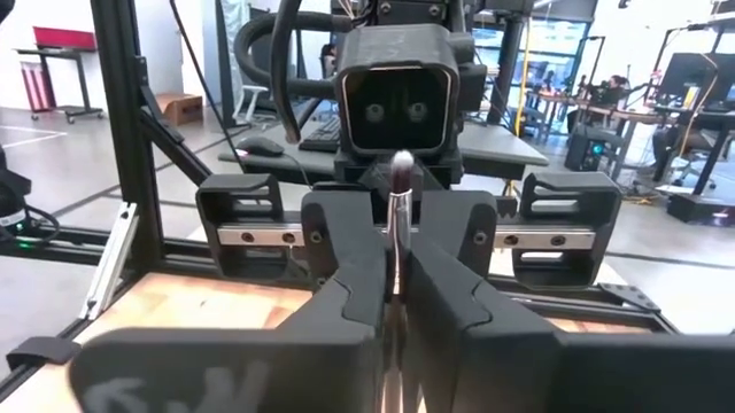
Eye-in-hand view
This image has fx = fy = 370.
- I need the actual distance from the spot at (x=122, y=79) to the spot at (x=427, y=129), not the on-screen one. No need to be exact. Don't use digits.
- Forty-four centimetres.
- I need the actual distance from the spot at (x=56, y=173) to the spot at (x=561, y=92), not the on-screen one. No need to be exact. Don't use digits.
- Five hundred forty-four centimetres.
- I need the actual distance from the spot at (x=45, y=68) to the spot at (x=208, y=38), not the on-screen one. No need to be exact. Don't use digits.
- One hundred eighty-three centimetres.
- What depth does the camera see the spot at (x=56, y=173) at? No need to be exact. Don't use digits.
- Two hundred ninety-nine centimetres.
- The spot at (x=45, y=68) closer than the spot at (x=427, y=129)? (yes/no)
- No.
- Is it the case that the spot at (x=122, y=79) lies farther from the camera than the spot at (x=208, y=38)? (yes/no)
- No.
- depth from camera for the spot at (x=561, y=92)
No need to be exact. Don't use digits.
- Four hundred seventy-two centimetres.
